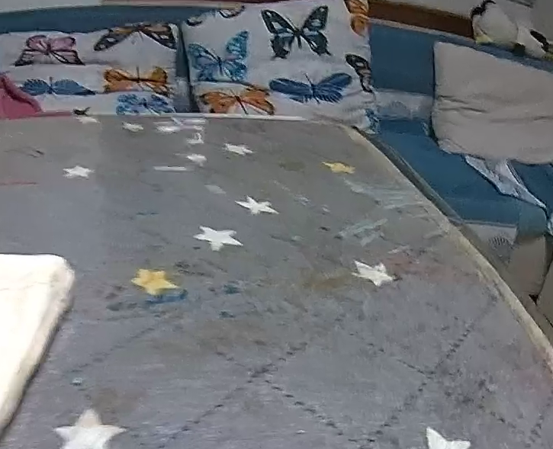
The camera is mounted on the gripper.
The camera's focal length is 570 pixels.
In camera coordinates, pixel (358,424) has a depth of 19.6cm.
By my estimate, pixel (544,71) is 199.5cm from the camera.
In this image, pixel (422,238) is behind pixel (356,271) by roughly 4.9cm.
The distance from the camera to pixel (41,155) is 43.1cm.
The segment joining pixel (356,271) and pixel (422,238) has a length of 7.2cm.
The depth of pixel (382,84) is 196.9cm.
The picture puts pixel (475,12) at a depth of 216.4cm.
Taking depth into account, pixel (358,424) and pixel (41,155) are 34.7cm apart.
